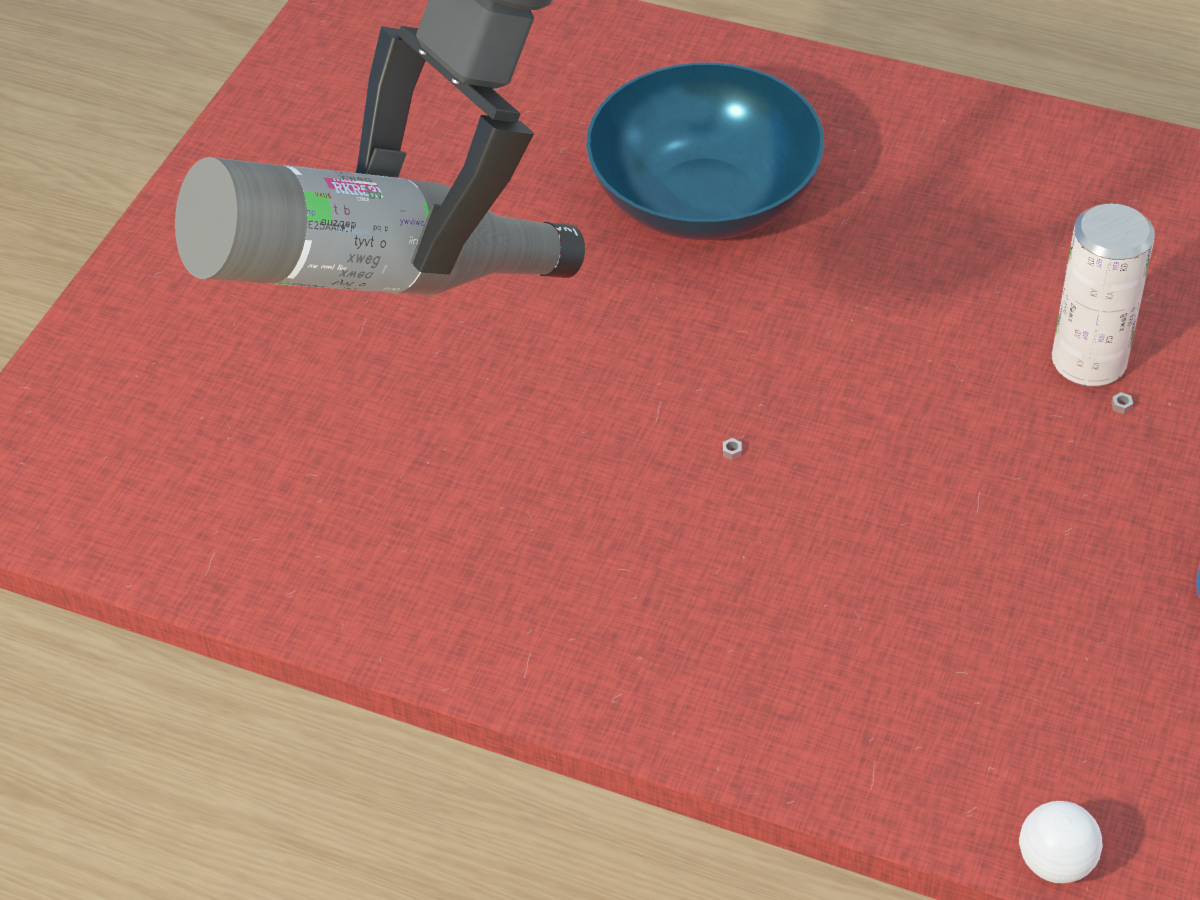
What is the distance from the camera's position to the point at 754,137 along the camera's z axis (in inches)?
69.01

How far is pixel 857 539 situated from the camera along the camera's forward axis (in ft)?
4.956

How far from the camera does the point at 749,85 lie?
1749 millimetres

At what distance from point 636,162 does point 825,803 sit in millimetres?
581

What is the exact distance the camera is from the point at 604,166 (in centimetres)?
171.4

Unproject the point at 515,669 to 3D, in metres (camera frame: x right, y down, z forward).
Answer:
(-0.054, 0.141, 1.451)

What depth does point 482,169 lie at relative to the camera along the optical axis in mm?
1113

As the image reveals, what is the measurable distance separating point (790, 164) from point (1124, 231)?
311 millimetres

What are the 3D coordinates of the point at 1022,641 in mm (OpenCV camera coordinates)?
(273, 124, 1452)

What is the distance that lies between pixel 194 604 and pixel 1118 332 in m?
0.654

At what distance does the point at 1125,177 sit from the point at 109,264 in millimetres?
779

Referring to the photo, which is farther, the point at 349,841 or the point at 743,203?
the point at 349,841

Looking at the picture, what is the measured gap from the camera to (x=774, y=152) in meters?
1.741

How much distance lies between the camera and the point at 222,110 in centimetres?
181.6

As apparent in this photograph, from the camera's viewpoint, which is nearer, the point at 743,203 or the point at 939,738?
the point at 939,738

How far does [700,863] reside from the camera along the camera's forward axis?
2.412m

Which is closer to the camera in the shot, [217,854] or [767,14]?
[217,854]
